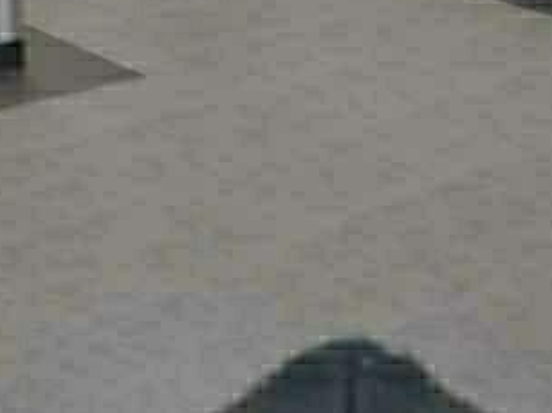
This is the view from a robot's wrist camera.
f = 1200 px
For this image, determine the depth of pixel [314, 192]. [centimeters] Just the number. 299.1
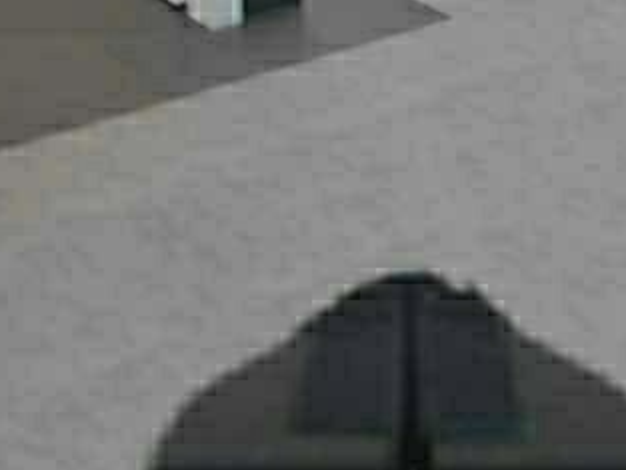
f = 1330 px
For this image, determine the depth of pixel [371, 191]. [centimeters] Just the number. 233.4
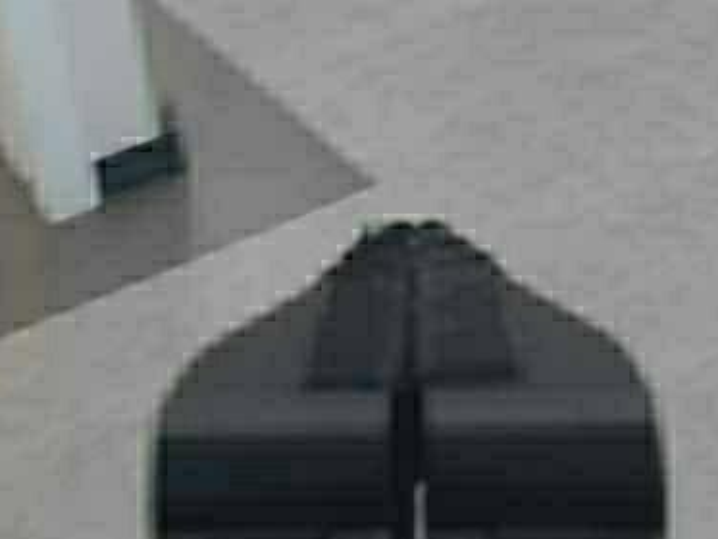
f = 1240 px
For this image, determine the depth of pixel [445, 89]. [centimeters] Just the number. 236.8
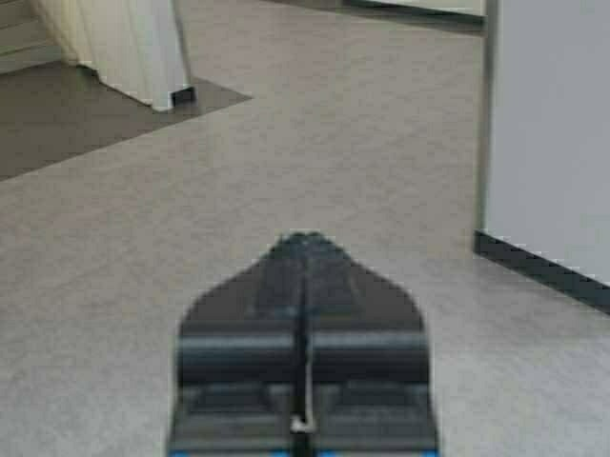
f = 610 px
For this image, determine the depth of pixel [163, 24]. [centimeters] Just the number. 338.8
